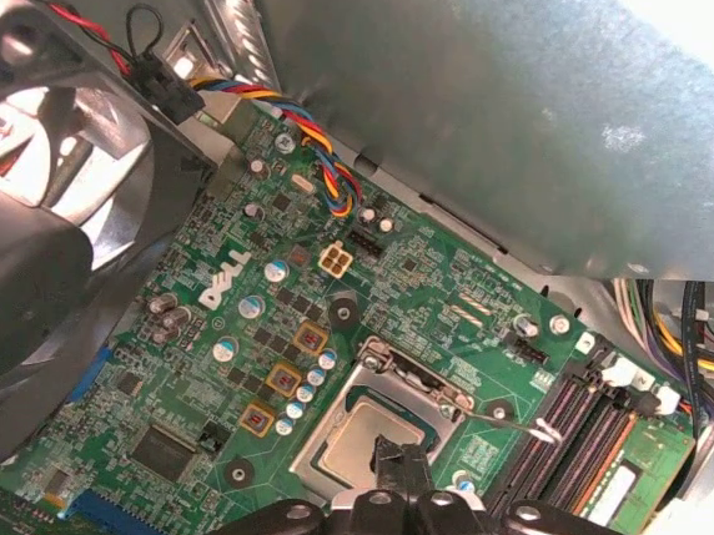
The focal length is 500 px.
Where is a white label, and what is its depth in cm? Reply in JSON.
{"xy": [224, 279], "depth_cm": 19.4}
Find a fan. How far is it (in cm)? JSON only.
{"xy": [76, 262], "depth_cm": 10.2}
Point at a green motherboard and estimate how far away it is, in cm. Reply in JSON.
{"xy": [226, 371], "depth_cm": 19.4}
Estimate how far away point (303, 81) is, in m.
0.163
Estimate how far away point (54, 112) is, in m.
0.087
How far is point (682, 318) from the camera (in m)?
0.195
